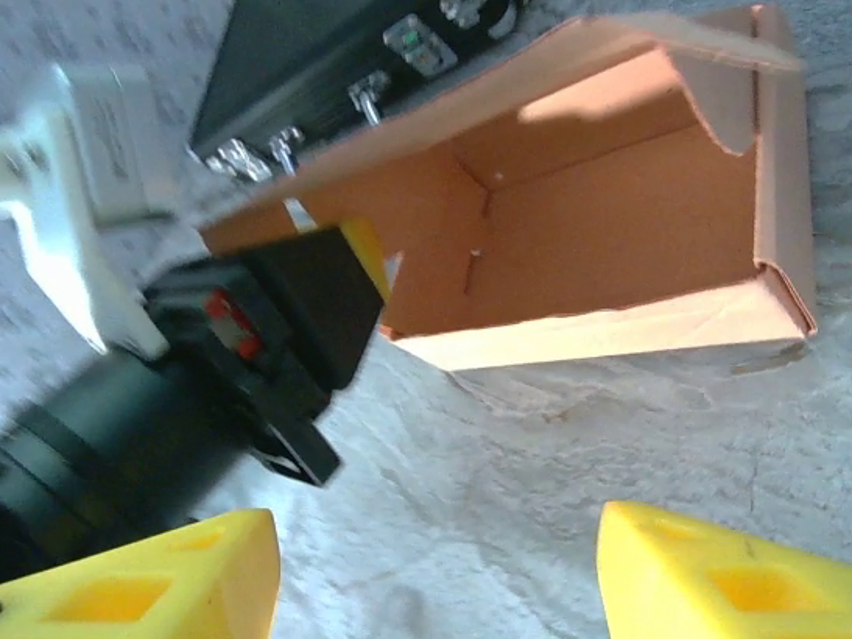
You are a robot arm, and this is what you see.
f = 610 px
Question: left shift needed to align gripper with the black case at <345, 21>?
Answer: yes

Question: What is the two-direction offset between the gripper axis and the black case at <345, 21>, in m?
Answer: left by 0.053m, up by 0.072m

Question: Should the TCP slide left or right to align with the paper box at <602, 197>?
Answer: right

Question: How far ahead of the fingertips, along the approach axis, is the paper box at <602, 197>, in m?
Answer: approx. 0.184m

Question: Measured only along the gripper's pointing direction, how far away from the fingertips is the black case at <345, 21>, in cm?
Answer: approx. 33.7cm

